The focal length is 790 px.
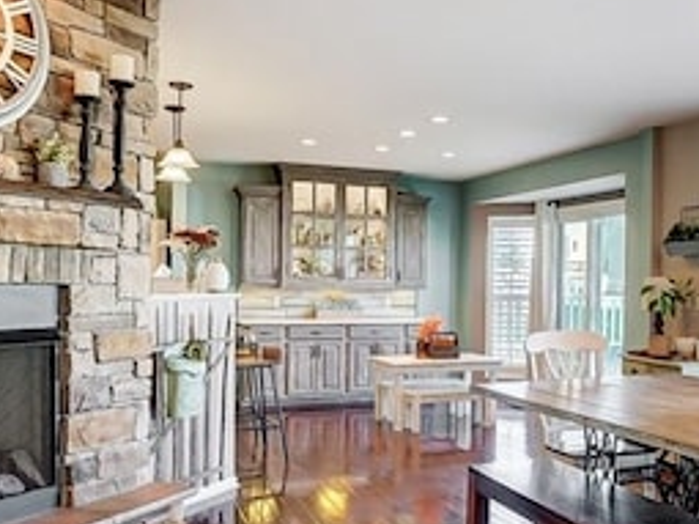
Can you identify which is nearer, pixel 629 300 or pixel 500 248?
pixel 629 300

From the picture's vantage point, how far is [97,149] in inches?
135

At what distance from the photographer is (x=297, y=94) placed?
5631mm

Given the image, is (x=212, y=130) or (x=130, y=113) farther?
(x=212, y=130)

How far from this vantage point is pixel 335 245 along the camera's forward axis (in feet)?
29.1

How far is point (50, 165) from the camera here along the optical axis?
10.3 feet

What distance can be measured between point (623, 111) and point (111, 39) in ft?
11.4

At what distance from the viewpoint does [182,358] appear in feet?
13.1

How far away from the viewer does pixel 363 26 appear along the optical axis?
4.04m

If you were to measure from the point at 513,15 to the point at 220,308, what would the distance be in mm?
2309

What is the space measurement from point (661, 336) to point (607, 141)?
193cm

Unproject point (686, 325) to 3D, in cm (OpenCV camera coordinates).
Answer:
(253, 47, 551)

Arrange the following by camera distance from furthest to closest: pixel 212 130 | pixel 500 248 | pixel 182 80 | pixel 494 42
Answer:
pixel 500 248
pixel 212 130
pixel 182 80
pixel 494 42

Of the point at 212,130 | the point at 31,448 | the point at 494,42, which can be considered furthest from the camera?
the point at 212,130

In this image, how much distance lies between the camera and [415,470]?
539 cm

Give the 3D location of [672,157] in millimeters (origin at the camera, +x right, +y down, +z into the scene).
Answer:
(2515, -813, 5765)

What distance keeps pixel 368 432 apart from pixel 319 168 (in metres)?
3.14

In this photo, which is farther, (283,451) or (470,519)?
(283,451)

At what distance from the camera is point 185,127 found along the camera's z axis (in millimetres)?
7025

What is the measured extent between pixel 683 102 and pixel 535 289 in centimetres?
396

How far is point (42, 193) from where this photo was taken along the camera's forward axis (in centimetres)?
306

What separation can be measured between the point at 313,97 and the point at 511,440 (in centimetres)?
309

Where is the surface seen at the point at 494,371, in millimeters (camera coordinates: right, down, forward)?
(1503, 1116, 7809)
